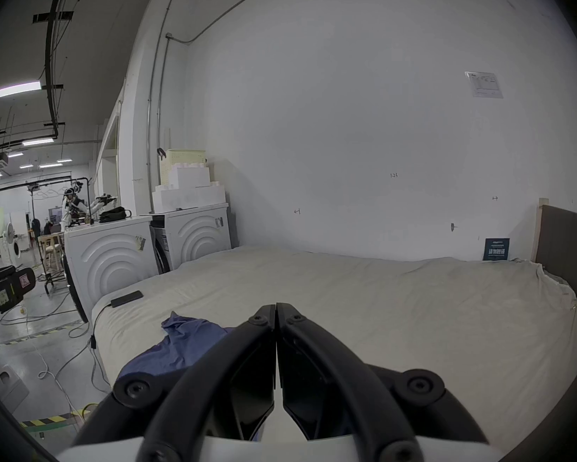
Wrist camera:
(1) In three-dimensional space, how far apart are the point at <360, 85> and the point at <344, 256> in centimetres? A rough figure will do. Return JSON.
Solution: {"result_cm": 105}
(2) In three-dimensional space, how far apart are the point at <204, 297> and the point at <313, 306> in centimetres? A rough figure will do. Return JSON.
Solution: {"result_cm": 45}
(3) In three-dimensional space, how far apart are the point at <281, 46> and the point at <185, 73> in centimetres? A rough figure will do. Return JSON.
Solution: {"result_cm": 157}
(4) Let me know whether the point at <204, 297> is farther from the camera than 200cm. Return JSON.
Solution: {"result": false}
(5) Next: the point at <185, 73> or the point at <313, 306>, which is closer to the camera? Return JSON.
Solution: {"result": "point at <313, 306>"}
(6) Need depth of the point at <281, 46> from the camera. [centimetres] A rough figure will do. Return JSON.
Solution: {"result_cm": 111}
(7) Find the depth of the point at <344, 256>. [centimetres] A rough figure will do. Return JSON.
Solution: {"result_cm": 114}
